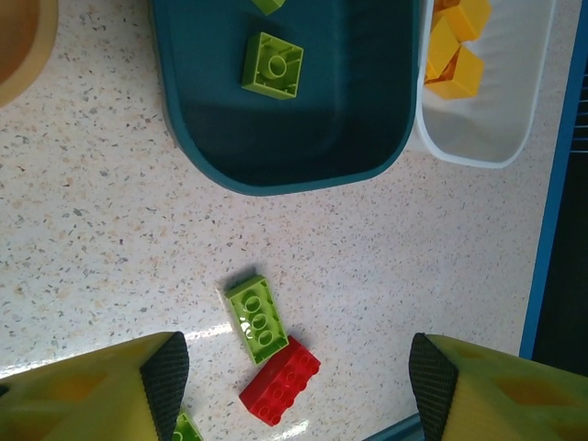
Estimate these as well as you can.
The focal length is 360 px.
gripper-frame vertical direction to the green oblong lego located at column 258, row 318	down
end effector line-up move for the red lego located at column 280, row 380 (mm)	14 left, then 168 down
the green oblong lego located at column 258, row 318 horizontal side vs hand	left
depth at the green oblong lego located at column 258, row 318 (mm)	273
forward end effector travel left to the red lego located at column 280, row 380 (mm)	125
